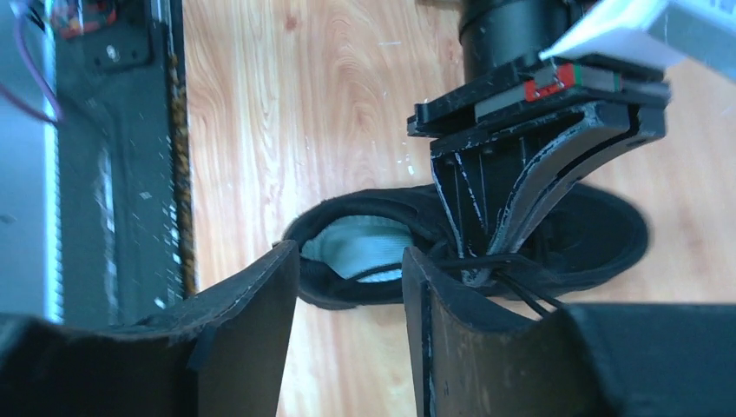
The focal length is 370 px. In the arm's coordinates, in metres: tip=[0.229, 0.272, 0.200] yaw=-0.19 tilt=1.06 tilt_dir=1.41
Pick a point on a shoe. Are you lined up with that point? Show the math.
Shoe: at (353, 234)
Spot straight below the gripper: (367, 262)
Offset right in the picture ≈ -0.010 m
Offset up in the picture ≈ 0.020 m
Picture right, in the arm's axes = (cos(yaw), sin(yaw)) = (cos(-0.19), sin(-0.19)) = (0.982, -0.189)
Picture up, in the arm's axes = (-sin(yaw), cos(yaw)) = (0.189, 0.982)
Move = offset right × picture right + offset up × picture up = -0.010 × (0.982, -0.189) + 0.020 × (0.189, 0.982) = (-0.006, 0.022) m
Target = tip + move = (0.229, 0.272) + (-0.006, 0.022) = (0.223, 0.294) m
Length of the move = √((-0.006)² + 0.022²) = 0.023 m
Lined up (within 0.02 m)? 0.023 ≥ 0.02, so no
